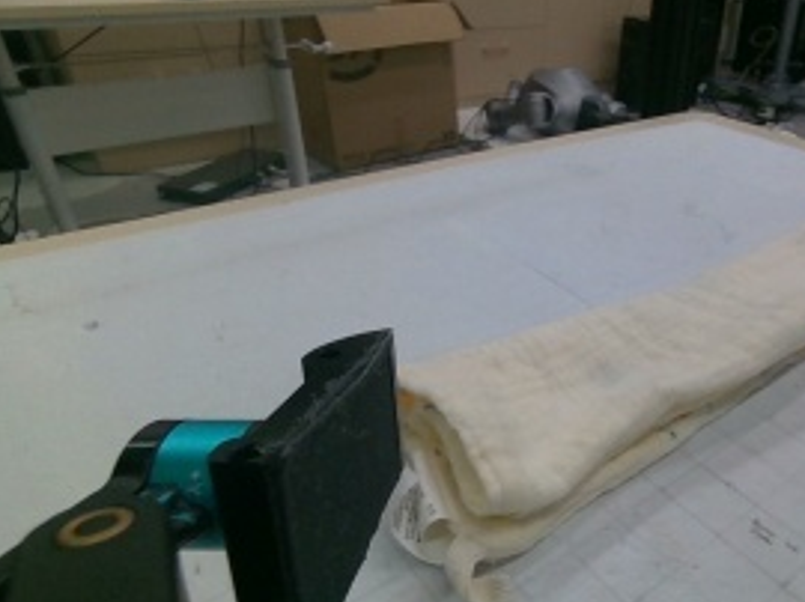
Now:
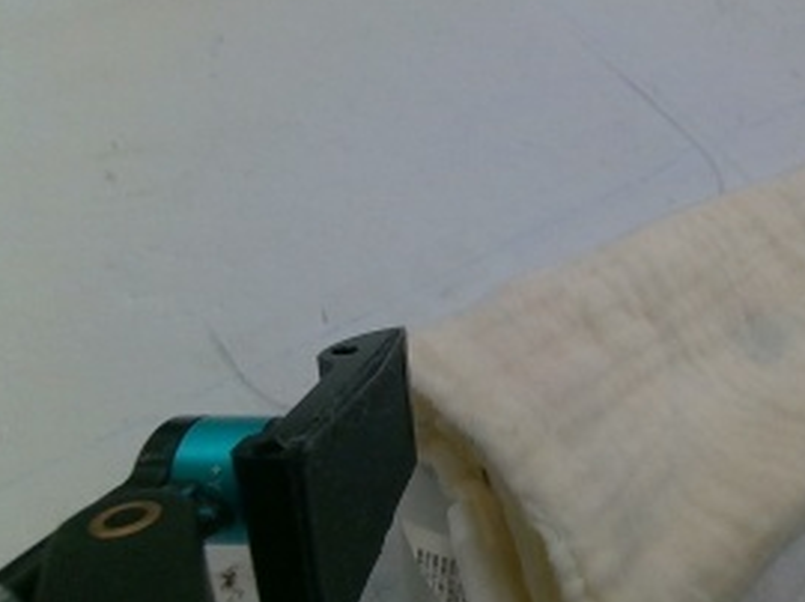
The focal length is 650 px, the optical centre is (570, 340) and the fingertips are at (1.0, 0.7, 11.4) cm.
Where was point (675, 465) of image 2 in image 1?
[548, 429]
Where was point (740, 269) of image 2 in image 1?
[594, 343]
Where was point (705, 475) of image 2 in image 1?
[566, 433]
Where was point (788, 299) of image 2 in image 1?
[625, 356]
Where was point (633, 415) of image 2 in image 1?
[523, 407]
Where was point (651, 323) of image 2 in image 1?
[537, 369]
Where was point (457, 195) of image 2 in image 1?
[428, 333]
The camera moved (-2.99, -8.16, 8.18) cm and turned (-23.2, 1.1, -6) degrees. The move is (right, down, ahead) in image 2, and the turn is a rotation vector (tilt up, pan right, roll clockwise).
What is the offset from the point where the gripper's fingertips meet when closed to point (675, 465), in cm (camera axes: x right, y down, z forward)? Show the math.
In image 1: (548, 429)
Lens distortion: small
Without the rotation = (548, 429) rotated by (23.2, -1.1, 6) degrees = (539, 158)
Parallax in y = 158 - 465 = -307 px
Pixels from centre = 158 - 340 = -182 px
Depth = (focal length × move down - pixels from centre × move ahead) / parallax = (650 × (-8.16) - (-182) × 8.18) / (-307) = (-5304 - (-1488.76)) / (-307) = -3815.24 / (-307) = 12.4 cm
Right of the camera = (x - centre x) × depth / focal length = (675 - 570) × 12.4 / 650 = 2.0 cm
Down from the camera = (y - centre y) × depth / focal length = (465 - 340) × 12.4 / 650 = 2.4 cm
From the fingertips = (right, down, depth) - fingertips = (2.0, 2.4, 12.4) - (1.0, 0.7, 11.4) = (1.0, 1.7, 1.0) cm
Between the fingers? no
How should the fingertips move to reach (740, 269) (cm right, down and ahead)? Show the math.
In image 1: (594, 343)
Lens distortion: small
Without the rotation = (594, 343) rotated by (23.2, -1.1, 6) degrees = (597, 68)
Parallax in y = 68 - 269 = -201 px
Pixels from centre = 68 - 340 = -272 px
Depth = (focal length × move down - pixels from centre × move ahead) / parallax = (650 × (-8.16) - (-272) × 8.18) / (-201) = (-5304 - (-2224.96)) / (-201) = -3079.04 / (-201) = 15.3 cm
Right of the camera = (x - centre x) × depth / focal length = (740 - 570) × 15.3 / 650 = 4.0 cm
Down from the camera = (y - centre y) × depth / focal length = (269 - 340) × 15.3 / 650 = -1.7 cm
From the fingertips = (right, down, depth) - fingertips = (4.0, -1.7, 15.3) - (1.0, 0.7, 11.4) = (3.0, -2.4, 3.9) cm
Between the fingers? no
